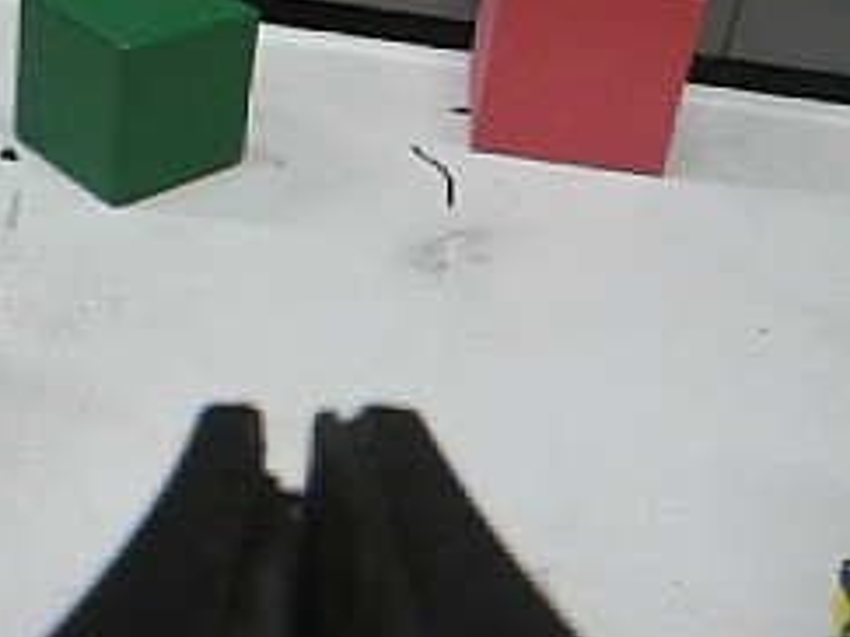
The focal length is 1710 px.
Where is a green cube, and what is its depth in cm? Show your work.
Location: (134, 61)
Edge pixels: (20, 74), (251, 85)
Size in pixels = sqrt((251 - 20)**2 + (85 - 74)**2) = 231 px
True size ~ 6.3 cm
Depth = focal length * true size / size in pixels = 1710 * 6.3 / 231 = 46.6 cm
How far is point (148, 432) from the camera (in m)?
0.38
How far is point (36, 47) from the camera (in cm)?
46.5
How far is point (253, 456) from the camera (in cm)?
11.4
